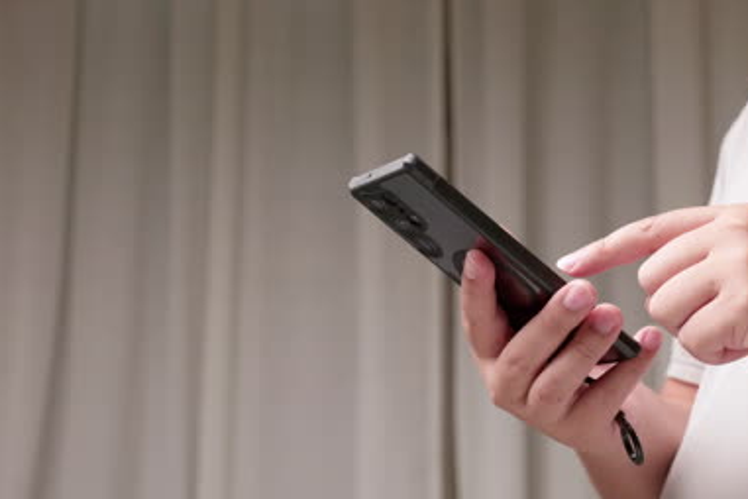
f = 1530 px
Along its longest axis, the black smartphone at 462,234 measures 15.5 cm.
